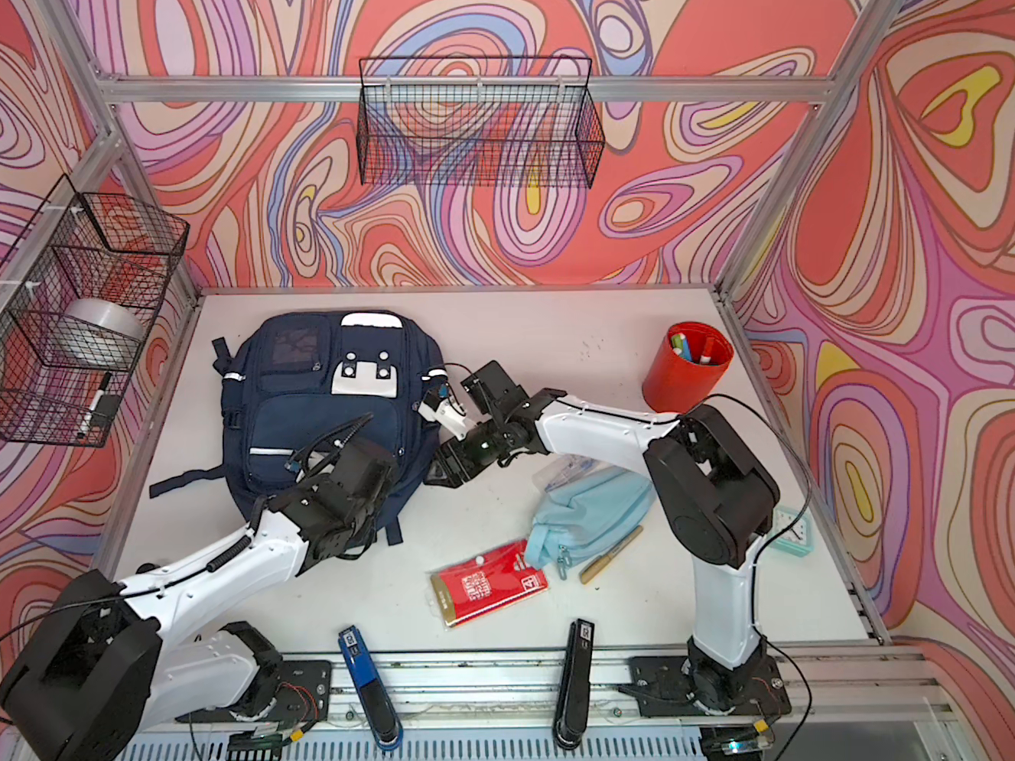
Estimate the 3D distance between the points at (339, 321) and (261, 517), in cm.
52.5
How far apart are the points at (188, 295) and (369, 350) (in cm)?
50.6
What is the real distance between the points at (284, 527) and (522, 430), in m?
0.309
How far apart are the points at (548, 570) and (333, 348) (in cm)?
51.6
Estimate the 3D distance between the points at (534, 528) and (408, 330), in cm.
43.0
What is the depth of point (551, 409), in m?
0.697
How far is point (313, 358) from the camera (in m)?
0.997
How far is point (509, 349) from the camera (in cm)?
113.1
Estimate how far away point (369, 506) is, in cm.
74.8
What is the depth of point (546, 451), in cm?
70.9
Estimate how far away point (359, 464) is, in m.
0.652
